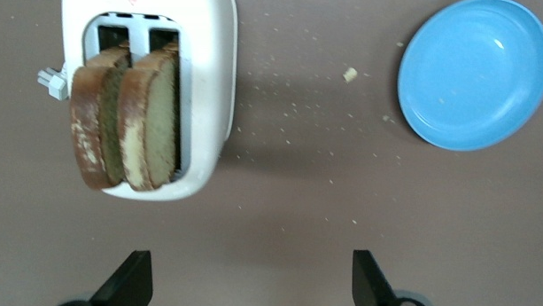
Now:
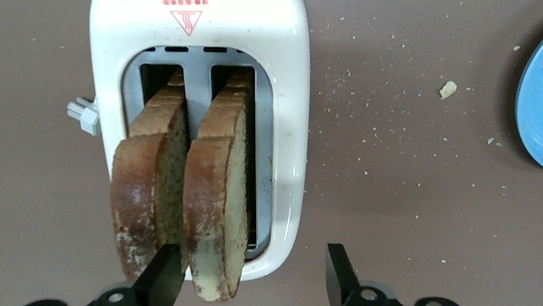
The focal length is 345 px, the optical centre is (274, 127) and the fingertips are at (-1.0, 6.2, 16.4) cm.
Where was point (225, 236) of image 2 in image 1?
[147, 132]
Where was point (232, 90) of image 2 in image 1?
[165, 50]
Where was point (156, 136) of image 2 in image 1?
[104, 67]
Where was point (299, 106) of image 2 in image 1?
[212, 60]
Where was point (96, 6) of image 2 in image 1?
out of view
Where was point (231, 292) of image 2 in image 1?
[152, 180]
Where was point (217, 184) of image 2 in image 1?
[141, 93]
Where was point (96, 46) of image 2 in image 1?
[66, 12]
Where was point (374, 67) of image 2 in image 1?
[292, 54]
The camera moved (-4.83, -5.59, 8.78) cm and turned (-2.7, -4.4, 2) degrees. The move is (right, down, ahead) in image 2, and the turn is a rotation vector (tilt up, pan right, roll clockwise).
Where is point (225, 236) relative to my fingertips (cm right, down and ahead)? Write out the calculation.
Match in image 1: (147, 132)
Lens distortion: small
Corrected for the turn = (147, 132) rotated by (2.7, 4.4, -2) degrees = (176, 120)
Disparity in y = 120 - 236 = -116 px
Pixels from centre = 120 - 127 = -7 px
Depth = (focal length × move down - pixels from centre × move ahead) / disparity = (345 × (-5.59) - (-7) × 8.78) / (-116) = (-1928.55 - (-61.46)) / (-116) = -1867.09 / (-116) = 16.1 cm
Right of the camera = (x - centre x) × depth / focal length = (225 - 274) × 16.1 / 345 = -2.3 cm
Down from the camera = (y - centre y) × depth / focal length = (236 - 127) × 16.1 / 345 = 5.1 cm
From the fingertips = (right, down, depth) - fingertips = (-2.3, 5.1, 16.1) - (-1.0, 6.2, 16.4) = (-1.3, -1.1, -0.3) cm
If I closed now, would that point be between the fingertips? maybe
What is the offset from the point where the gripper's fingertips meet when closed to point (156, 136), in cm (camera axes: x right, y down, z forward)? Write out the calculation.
Match in image 1: (104, 67)
Lens distortion: small
Corrected for the turn = (104, 67) rotated by (2.7, 4.4, -2) degrees = (132, 58)
Disparity in y = 58 - 136 = -78 px
Pixels from centre = 58 - 127 = -69 px
Depth = (focal length × move down - pixels from centre × move ahead) / disparity = (345 × (-5.59) - (-69) × 8.78) / (-78) = (-1928.55 - (-605.82)) / (-78) = -1322.73 / (-78) = 17.0 cm
Right of the camera = (x - centre x) × depth / focal length = (156 - 274) × 17.0 / 345 = -5.8 cm
Down from the camera = (y - centre y) × depth / focal length = (136 - 127) × 17.0 / 345 = 0.4 cm
From the fingertips = (right, down, depth) - fingertips = (-5.8, 0.4, 17.0) - (-1.0, 6.2, 16.4) = (-4.8, -5.8, 0.6) cm
If I closed now, would that point be between the fingertips? no
